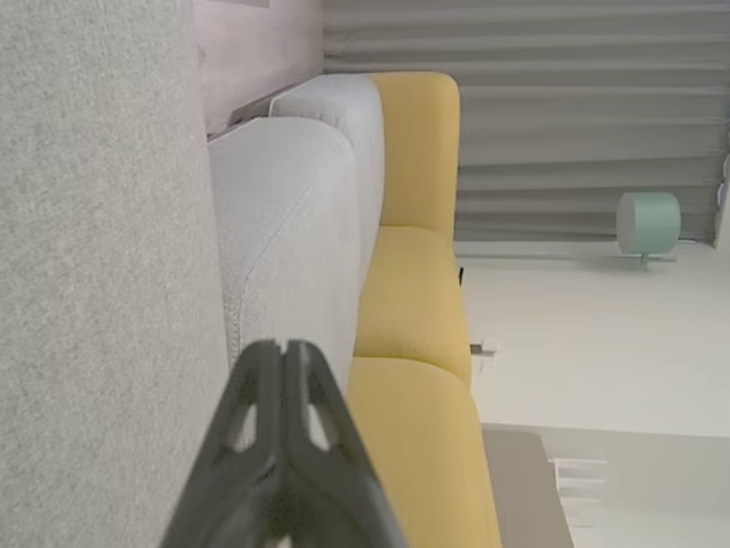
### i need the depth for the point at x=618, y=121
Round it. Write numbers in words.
three hundred sixty-three centimetres

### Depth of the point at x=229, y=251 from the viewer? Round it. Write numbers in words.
sixty-seven centimetres

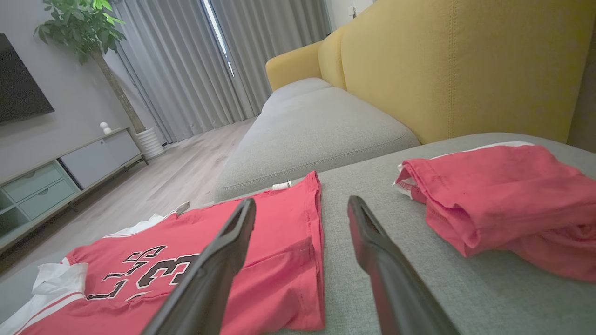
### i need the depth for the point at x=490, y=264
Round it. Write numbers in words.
seventeen centimetres

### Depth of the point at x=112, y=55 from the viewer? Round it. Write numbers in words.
three hundred four centimetres

